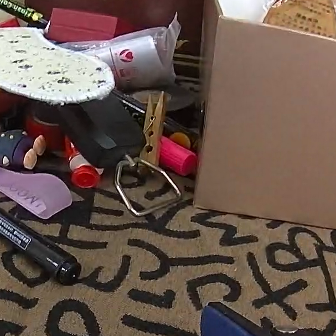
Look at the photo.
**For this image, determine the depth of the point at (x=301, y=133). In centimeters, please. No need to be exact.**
Close to 22cm.

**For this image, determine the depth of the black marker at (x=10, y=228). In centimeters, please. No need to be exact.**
Close to 20cm.

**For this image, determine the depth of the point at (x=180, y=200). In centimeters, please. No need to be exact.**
Close to 26cm.

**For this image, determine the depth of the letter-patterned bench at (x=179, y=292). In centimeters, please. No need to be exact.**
Close to 19cm.

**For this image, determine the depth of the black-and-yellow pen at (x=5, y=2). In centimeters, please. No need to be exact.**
Close to 40cm.

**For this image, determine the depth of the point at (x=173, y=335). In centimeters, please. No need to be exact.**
Close to 17cm.

